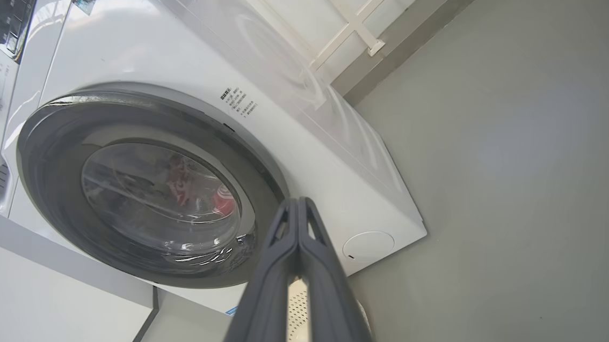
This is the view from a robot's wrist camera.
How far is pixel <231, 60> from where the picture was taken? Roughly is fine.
32 cm

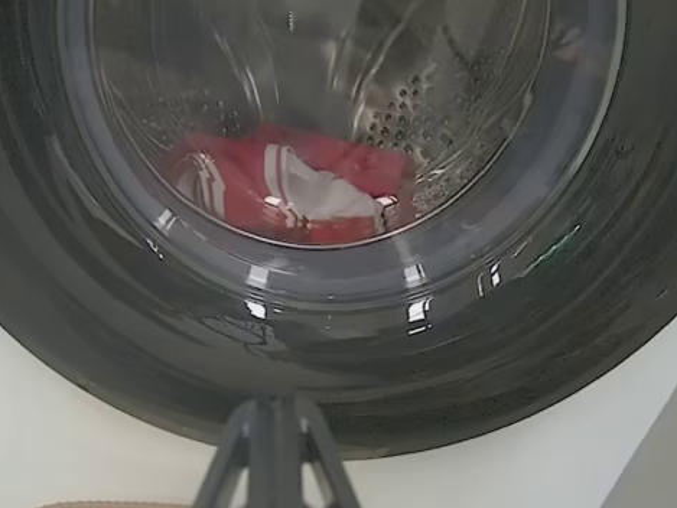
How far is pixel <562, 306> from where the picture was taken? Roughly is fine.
40 cm

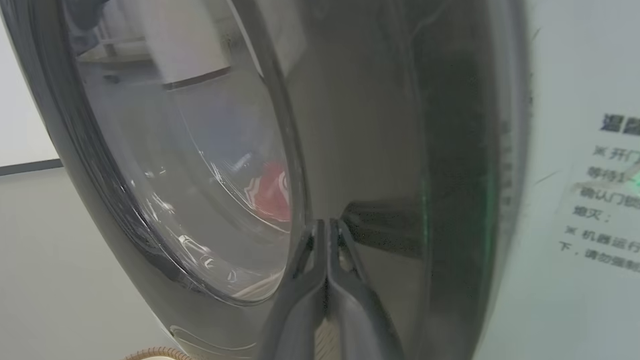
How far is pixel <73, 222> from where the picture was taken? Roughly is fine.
96 cm

